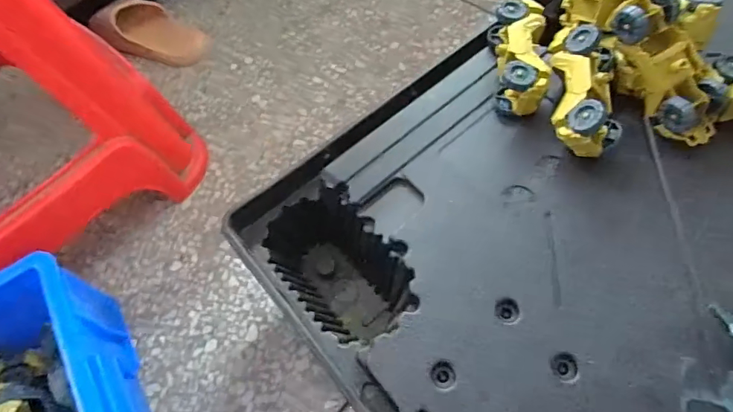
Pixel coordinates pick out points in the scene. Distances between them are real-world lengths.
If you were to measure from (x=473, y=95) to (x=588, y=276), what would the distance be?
0.26 m

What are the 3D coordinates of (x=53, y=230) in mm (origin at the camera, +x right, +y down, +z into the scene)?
(-384, 29, 596)

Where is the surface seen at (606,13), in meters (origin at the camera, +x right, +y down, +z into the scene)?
(0.289, -0.233, 0.530)

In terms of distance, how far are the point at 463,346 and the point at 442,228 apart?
12.5 cm

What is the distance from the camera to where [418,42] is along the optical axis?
81.4cm

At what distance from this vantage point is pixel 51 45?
0.52m

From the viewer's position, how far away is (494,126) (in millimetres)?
558

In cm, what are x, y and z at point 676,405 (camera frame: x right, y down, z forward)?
(24.2, 15.5, 35.8)

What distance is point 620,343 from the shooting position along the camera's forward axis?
422mm

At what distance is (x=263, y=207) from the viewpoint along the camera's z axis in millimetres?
569

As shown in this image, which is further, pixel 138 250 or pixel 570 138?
pixel 138 250

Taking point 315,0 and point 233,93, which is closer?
point 233,93

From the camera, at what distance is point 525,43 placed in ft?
1.80

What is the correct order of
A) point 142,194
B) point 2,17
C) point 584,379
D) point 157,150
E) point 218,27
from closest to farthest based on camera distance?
point 584,379, point 2,17, point 157,150, point 142,194, point 218,27

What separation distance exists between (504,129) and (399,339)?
0.28 meters

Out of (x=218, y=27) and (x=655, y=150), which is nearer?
(x=655, y=150)

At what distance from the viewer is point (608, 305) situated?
44.7 cm

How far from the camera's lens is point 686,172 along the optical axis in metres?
0.51

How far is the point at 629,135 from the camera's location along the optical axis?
520 millimetres

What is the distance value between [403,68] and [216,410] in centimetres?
57.9

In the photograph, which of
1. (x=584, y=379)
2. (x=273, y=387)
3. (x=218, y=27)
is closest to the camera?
(x=584, y=379)

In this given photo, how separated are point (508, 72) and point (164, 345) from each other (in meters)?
0.55

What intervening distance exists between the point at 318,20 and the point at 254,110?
0.768 feet
